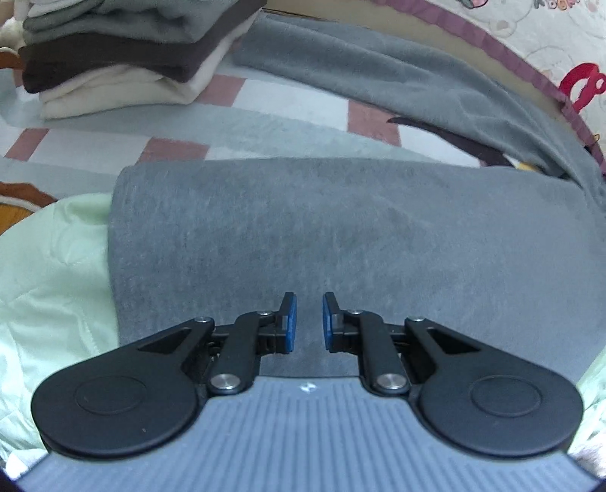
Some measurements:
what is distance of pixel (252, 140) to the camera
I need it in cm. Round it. About 28 cm.
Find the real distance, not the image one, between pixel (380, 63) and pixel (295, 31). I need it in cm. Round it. About 14 cm.
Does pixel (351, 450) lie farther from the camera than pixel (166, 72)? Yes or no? No.
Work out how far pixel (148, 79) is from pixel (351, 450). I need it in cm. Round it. About 34 cm.
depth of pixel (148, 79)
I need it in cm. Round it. About 23 cm.
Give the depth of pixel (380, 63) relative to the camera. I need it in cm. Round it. About 36 cm.
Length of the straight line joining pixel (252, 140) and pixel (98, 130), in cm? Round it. About 19 cm.
